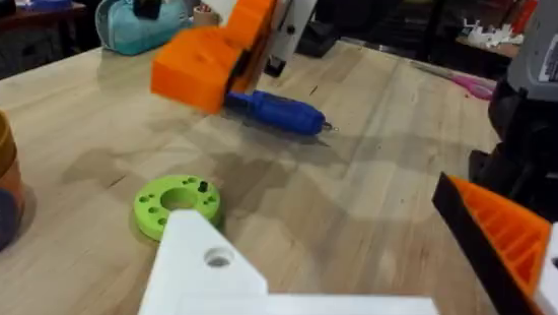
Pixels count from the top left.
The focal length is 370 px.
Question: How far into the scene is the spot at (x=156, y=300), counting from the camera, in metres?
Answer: 0.092 m

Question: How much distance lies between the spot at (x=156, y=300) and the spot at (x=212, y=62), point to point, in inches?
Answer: 5.7 in

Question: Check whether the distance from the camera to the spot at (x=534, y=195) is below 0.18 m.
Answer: no

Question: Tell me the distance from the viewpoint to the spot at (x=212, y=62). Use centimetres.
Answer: 20.5 cm

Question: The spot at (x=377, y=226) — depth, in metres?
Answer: 0.417 m

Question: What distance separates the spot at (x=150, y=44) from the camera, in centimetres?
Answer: 74.7 cm

